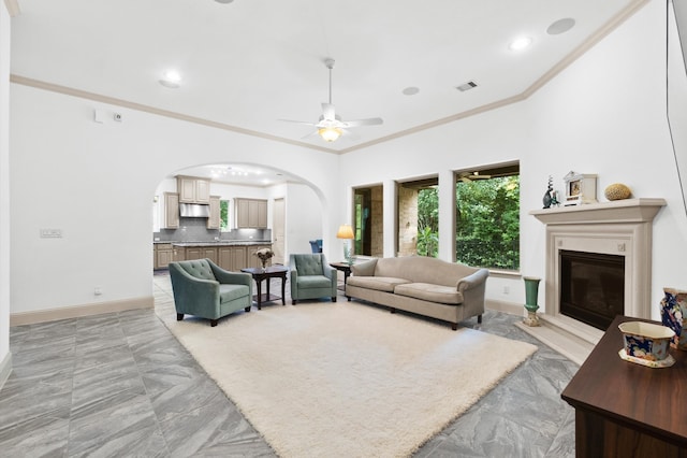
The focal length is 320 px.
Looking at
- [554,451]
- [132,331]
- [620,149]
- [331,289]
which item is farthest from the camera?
[331,289]

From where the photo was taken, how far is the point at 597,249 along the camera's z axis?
3332 mm

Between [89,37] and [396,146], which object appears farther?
[396,146]

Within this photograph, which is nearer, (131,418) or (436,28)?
(131,418)

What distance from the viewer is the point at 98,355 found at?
323 centimetres

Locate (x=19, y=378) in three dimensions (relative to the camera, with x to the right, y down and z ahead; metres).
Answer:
(-2.73, 1.26, 2.71)

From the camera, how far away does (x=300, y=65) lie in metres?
3.84

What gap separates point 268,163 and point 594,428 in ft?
20.8

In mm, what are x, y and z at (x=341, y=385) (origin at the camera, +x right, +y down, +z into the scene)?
(-13, 1277, 2627)

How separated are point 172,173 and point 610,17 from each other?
5.94m

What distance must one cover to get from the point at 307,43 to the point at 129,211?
3.71 metres

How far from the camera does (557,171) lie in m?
3.95

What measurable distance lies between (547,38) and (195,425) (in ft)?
15.3

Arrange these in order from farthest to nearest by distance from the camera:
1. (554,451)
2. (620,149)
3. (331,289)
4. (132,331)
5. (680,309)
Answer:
(331,289) > (132,331) > (620,149) > (554,451) > (680,309)

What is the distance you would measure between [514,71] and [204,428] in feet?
15.9

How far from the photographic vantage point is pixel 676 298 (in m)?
1.27

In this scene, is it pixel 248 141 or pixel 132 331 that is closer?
pixel 132 331

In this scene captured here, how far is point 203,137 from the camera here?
223 inches

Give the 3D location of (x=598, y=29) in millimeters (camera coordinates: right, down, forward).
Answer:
(2525, -1972, 3182)

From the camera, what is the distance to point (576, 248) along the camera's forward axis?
143 inches

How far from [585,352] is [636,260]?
3.35 ft

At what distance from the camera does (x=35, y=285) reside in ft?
14.0

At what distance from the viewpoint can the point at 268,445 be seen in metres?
1.92
